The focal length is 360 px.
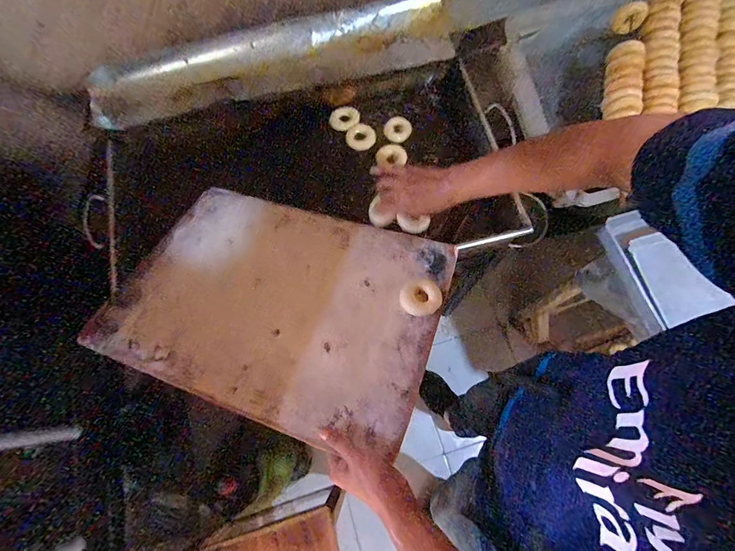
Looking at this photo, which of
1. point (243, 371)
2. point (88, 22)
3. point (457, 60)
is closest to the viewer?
point (243, 371)

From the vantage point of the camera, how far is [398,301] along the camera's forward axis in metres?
0.644

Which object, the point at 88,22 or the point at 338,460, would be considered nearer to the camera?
the point at 338,460

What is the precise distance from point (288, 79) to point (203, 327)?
2.040 feet

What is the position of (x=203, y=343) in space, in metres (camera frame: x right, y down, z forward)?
(-0.288, 0.119, 0.632)

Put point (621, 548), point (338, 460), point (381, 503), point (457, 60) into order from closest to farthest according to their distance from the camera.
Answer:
point (621, 548), point (381, 503), point (338, 460), point (457, 60)

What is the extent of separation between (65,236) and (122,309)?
0.707 ft

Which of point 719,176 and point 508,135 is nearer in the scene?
point 719,176

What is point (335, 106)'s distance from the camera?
918 mm

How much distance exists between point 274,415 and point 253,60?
779 mm

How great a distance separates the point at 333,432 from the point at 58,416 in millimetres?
526

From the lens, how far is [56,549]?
0.574 m

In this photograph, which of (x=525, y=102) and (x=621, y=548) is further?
(x=525, y=102)

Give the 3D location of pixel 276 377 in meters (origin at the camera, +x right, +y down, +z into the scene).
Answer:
(-0.150, 0.168, 0.593)

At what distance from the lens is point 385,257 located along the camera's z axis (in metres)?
0.702

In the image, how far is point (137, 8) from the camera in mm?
719

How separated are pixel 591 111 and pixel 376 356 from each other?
74.1 cm

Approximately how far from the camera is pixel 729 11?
84.6cm

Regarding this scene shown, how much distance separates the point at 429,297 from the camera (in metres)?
0.639

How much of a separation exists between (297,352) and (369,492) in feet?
0.795

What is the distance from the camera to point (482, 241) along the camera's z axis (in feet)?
2.329

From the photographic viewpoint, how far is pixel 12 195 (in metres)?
0.682

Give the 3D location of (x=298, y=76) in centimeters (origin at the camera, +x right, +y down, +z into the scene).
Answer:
(-16.8, -48.5, 87.8)
